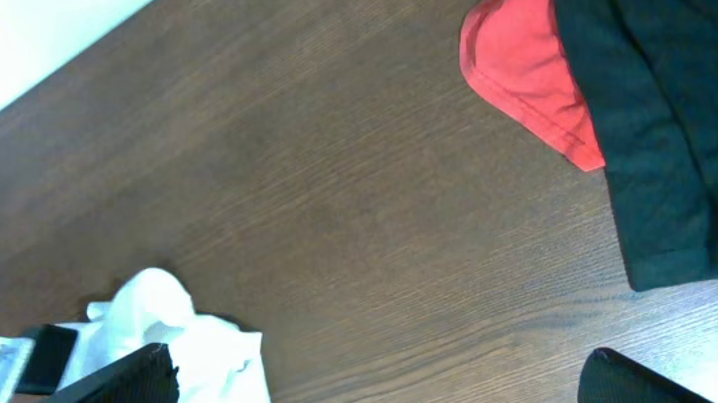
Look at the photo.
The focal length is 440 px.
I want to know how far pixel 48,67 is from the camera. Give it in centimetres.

Approximately 46.2 centimetres.

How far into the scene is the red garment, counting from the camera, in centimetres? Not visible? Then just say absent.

Approximately 32.4 centimetres.

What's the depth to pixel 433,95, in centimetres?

Approximately 35.1 centimetres.

